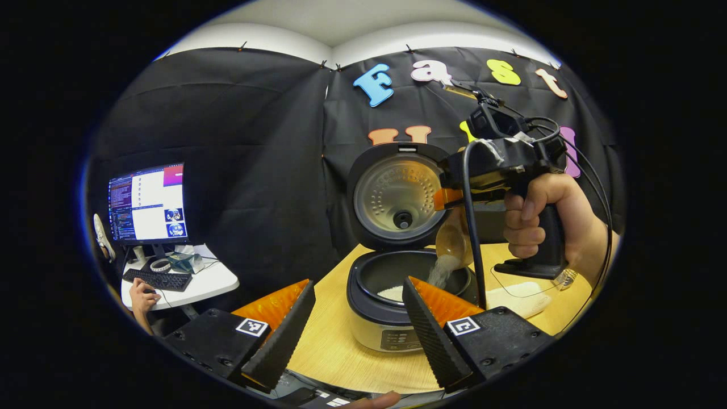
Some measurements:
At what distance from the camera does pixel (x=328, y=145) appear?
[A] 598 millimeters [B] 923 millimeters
B
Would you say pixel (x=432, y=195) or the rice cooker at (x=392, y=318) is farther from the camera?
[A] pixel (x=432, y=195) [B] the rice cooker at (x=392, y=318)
A
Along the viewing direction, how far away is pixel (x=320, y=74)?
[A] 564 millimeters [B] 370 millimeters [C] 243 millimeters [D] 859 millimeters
D
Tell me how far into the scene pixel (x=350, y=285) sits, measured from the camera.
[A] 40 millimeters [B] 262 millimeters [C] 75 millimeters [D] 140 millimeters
B
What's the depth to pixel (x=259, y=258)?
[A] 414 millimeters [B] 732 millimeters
B
